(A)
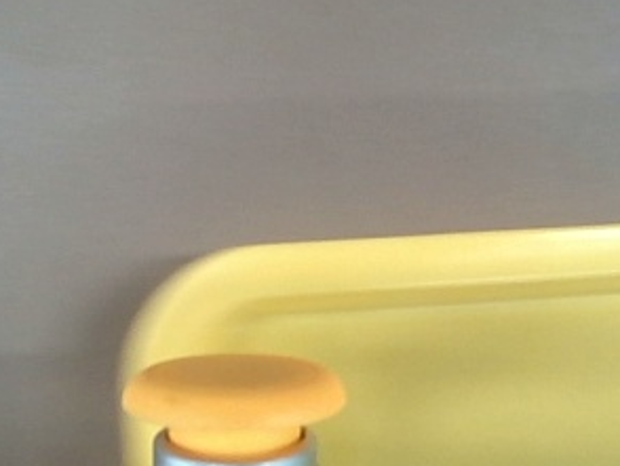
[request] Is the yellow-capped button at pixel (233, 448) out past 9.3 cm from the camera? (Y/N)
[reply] Y
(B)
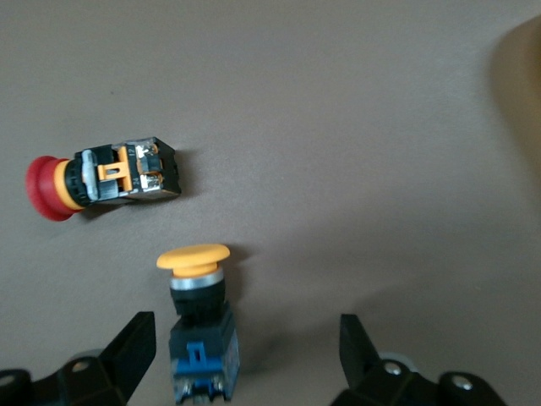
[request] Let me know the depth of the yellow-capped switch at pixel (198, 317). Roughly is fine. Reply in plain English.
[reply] About 17 cm.
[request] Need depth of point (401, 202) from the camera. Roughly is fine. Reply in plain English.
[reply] It's about 20 cm away.
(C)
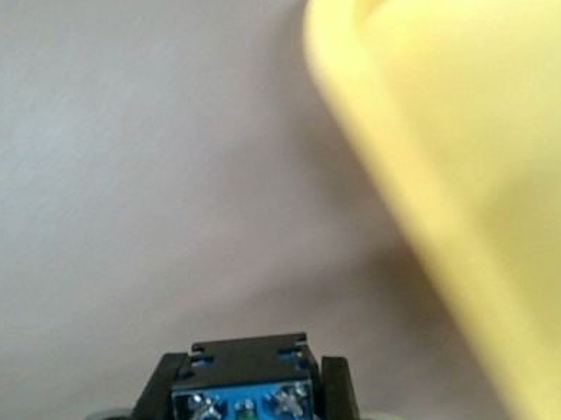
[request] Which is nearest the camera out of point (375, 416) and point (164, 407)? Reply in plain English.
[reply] Point (164, 407) sits closer.
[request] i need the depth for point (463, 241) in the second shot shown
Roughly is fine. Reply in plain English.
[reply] The camera is 20 cm from point (463, 241) in the second shot shown.
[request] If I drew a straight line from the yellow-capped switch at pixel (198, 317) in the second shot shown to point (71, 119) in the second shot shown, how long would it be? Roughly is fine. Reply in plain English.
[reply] I'd say 16 cm.
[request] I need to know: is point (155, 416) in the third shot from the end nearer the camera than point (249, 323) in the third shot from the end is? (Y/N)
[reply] Y
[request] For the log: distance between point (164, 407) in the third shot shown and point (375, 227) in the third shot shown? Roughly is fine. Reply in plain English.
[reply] Straight line: 13 cm.
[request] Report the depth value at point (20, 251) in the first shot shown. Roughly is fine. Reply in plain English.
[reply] Around 24 cm.
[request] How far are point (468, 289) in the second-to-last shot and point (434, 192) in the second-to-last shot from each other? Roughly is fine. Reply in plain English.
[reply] It comes to 6 cm.
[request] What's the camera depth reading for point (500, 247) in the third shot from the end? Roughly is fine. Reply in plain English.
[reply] 23 cm or so.
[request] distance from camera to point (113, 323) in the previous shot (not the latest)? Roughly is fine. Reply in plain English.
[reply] It's 21 cm away.
